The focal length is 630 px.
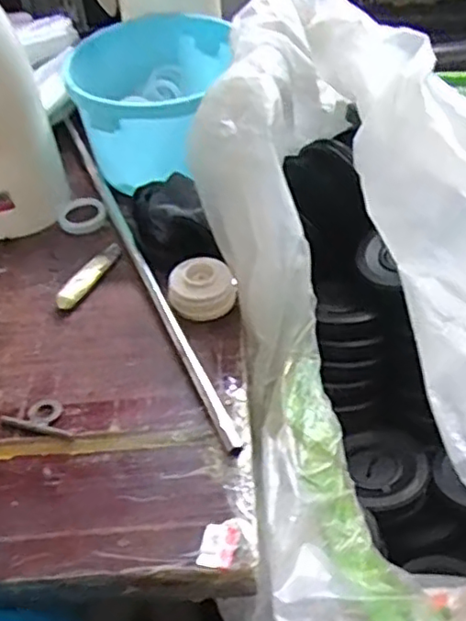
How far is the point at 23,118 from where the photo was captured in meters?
0.633

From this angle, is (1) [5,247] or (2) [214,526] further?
(1) [5,247]

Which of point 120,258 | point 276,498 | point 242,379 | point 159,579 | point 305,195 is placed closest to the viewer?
point 159,579

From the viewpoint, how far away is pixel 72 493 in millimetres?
498

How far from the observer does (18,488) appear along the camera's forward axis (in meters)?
0.499

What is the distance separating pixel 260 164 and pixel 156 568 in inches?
13.92

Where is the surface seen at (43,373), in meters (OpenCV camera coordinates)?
(-0.173, 0.059, 0.568)

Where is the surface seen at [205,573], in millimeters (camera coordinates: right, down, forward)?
(-21, 199, 453)

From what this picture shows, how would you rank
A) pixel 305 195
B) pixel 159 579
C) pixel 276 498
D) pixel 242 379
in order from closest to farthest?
pixel 159 579 < pixel 276 498 < pixel 242 379 < pixel 305 195

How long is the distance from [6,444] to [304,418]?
0.262m

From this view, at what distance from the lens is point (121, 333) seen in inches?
24.06

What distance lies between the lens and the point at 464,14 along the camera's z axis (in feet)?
5.829

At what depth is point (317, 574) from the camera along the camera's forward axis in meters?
0.467

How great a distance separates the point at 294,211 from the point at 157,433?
0.235 m

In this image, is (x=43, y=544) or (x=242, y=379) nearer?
(x=43, y=544)

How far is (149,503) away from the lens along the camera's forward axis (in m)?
0.488

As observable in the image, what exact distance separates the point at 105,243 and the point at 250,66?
22.6cm

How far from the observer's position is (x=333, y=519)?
1.664 feet

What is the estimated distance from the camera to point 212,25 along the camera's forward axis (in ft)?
2.681

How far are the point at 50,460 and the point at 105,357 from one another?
11.6 centimetres

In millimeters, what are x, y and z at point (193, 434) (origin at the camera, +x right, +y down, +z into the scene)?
(-35, 107, 531)

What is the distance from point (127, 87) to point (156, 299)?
293 millimetres
